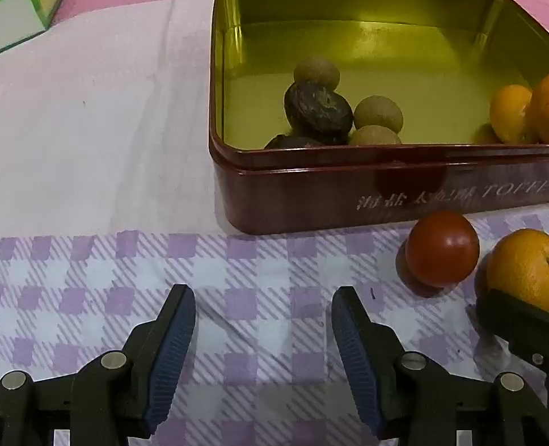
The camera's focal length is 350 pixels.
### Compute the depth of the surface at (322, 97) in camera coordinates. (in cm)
About 16.0 centimeters.

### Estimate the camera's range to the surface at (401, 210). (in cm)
Estimated at 14.3 centimeters.

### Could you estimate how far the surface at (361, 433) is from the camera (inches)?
Roughly 4.3 inches from the viewpoint.

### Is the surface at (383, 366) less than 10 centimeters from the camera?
yes

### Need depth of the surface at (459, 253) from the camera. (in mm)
Roughly 121 millimeters from the viewpoint.

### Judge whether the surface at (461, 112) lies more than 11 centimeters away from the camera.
yes

